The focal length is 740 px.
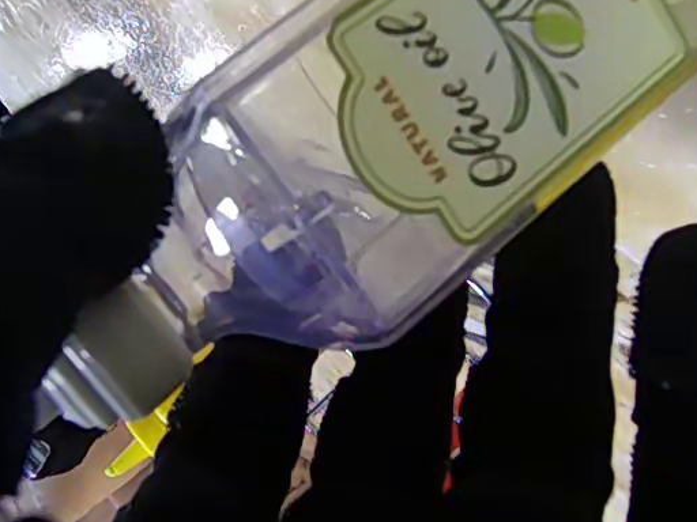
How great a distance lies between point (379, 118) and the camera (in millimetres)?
97

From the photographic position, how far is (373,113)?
0.10 meters

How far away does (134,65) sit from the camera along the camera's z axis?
0.41m

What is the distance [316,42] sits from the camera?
0.09m

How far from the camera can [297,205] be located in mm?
96

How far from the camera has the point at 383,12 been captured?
0.312ft

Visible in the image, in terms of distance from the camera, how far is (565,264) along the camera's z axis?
0.12 meters

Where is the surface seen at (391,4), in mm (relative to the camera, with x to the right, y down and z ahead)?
(5, -33, 95)

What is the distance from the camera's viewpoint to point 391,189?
0.10m

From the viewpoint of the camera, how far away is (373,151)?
0.319ft

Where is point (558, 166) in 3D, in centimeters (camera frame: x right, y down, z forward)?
(3.0, -1.3, 10.8)
